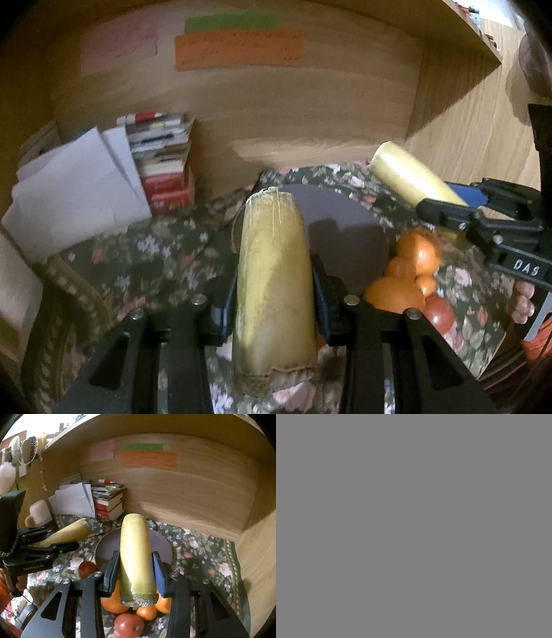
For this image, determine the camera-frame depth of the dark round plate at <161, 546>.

approximately 282 millimetres

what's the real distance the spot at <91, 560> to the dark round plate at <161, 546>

approximately 192 millimetres

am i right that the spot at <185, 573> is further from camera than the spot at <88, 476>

no

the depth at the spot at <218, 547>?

approximately 286 millimetres

